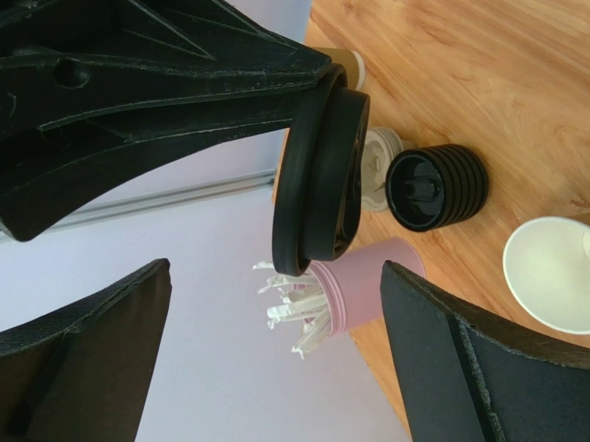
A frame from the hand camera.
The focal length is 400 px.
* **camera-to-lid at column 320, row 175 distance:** 13.1 cm
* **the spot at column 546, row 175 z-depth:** 38.3 cm
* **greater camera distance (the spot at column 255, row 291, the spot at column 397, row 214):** the spot at column 255, row 291
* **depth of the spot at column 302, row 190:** 13.0 cm
